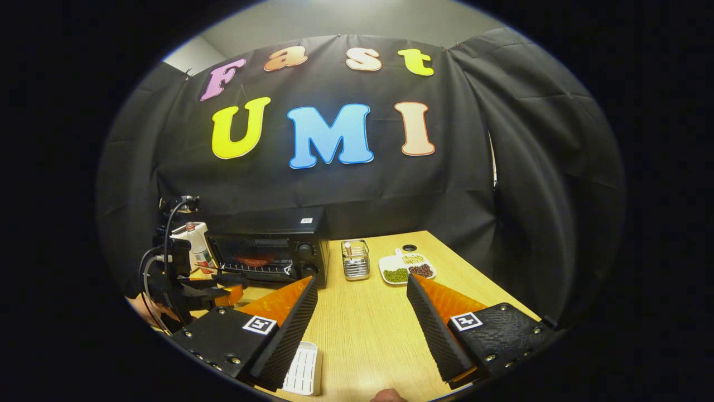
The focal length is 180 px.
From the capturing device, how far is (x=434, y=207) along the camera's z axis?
747 mm

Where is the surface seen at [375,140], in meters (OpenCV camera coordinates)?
(0.068, -0.302, 0.688)

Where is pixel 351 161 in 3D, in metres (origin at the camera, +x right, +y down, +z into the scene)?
(-0.032, -0.201, 0.694)

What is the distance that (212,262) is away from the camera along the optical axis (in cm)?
36.7

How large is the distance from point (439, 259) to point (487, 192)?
513mm

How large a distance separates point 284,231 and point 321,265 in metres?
0.12

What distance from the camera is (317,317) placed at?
295 mm

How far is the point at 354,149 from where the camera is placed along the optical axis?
687 millimetres

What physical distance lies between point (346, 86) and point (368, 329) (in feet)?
3.12

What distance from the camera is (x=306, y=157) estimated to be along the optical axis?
677 millimetres

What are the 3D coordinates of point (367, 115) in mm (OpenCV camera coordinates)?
(37, -428, 668)

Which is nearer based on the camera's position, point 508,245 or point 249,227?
point 249,227

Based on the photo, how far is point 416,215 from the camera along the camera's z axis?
747 mm

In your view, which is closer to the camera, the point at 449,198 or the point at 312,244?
the point at 312,244

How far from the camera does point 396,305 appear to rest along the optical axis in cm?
32.0

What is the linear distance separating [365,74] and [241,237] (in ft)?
2.93

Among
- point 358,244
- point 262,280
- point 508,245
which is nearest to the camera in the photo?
point 262,280

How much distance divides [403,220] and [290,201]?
486mm

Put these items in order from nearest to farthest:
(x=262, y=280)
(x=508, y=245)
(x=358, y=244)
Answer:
(x=262, y=280)
(x=358, y=244)
(x=508, y=245)

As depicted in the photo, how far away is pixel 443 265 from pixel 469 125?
0.74 metres

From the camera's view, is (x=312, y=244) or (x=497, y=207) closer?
(x=312, y=244)

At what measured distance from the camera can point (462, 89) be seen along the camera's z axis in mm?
644

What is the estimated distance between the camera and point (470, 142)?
687 mm
